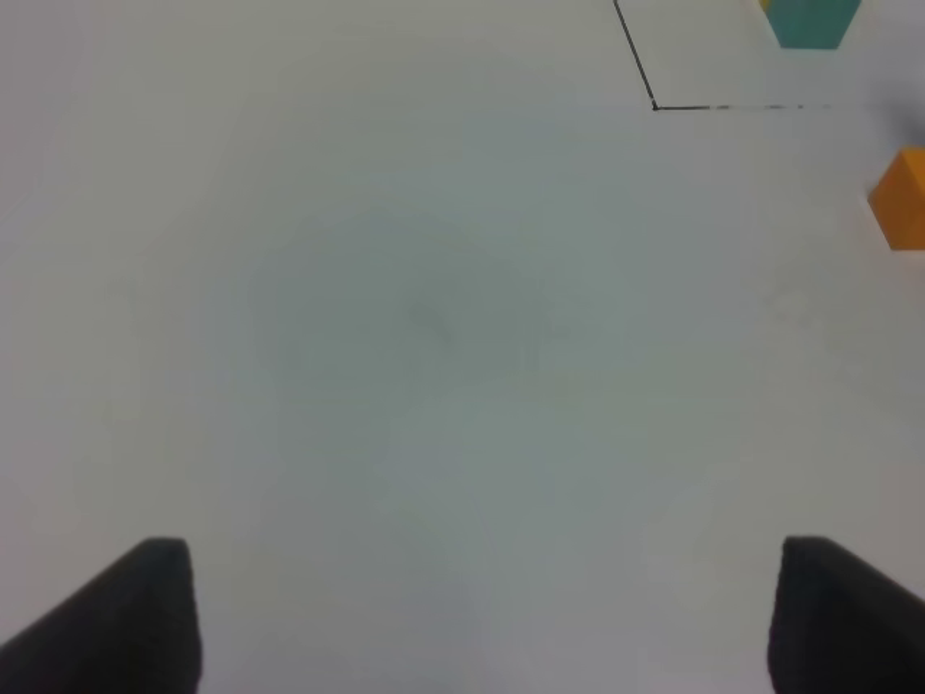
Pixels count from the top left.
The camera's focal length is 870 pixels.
(1) Lateral offset, tool tip to the orange block near column 898, row 201? (in cm) No need to be exact. Spell it out.
Solution: right twenty-three centimetres
(2) how far do I still have to push forward to be even with the orange block near column 898, row 201
(in cm) No need to be exact. Spell it out.
Solution: thirty-seven centimetres
